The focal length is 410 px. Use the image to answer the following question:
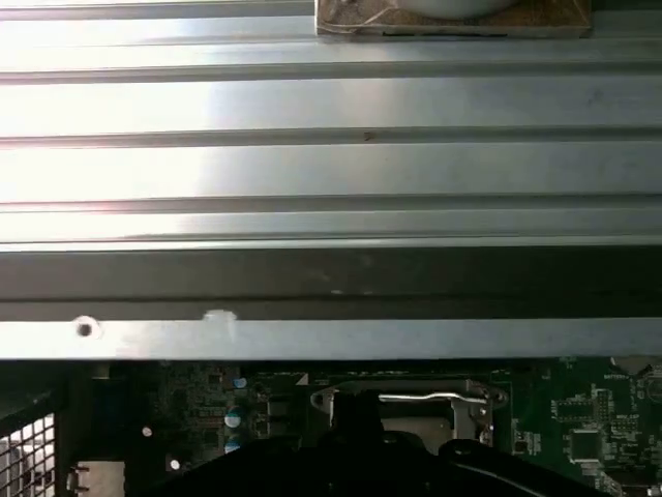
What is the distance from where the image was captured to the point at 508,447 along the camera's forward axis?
21.4 centimetres

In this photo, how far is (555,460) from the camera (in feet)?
0.701

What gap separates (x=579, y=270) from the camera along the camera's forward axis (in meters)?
0.068

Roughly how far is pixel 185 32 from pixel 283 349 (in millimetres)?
249

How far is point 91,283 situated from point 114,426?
0.587 ft

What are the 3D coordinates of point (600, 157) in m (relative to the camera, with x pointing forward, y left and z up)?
(0.239, -0.160, 0.056)

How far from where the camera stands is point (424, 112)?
0.799 ft

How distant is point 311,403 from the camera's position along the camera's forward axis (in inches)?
8.47

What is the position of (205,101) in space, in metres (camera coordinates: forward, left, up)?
(0.247, 0.074, 0.091)

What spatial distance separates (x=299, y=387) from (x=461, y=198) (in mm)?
141

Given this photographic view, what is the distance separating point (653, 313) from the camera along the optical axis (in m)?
0.067

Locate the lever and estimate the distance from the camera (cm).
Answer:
(424,398), 21.2 cm

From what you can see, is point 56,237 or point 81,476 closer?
point 81,476

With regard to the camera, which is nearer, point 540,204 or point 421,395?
point 421,395

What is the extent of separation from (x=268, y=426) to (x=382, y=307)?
16.9 centimetres

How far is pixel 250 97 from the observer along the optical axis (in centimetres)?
24.6

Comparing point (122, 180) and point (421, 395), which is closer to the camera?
point (421, 395)

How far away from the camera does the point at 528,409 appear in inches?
8.43
